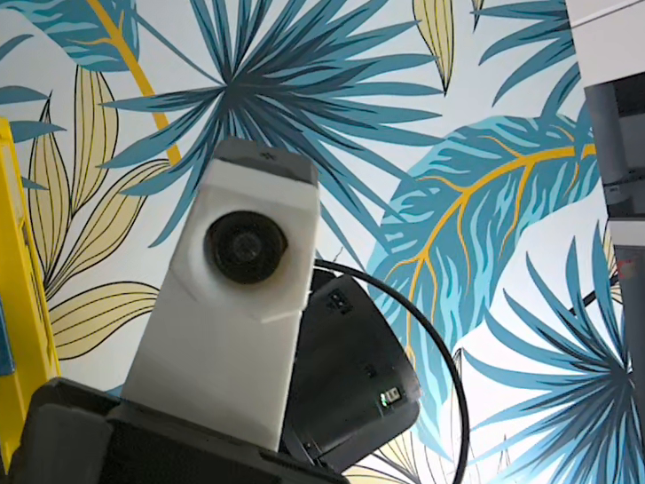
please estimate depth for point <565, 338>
36.8 inches

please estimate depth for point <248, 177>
6.0 inches

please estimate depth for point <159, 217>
28.4 inches

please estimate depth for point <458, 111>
34.1 inches

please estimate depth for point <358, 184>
32.2 inches

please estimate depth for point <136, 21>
27.8 inches

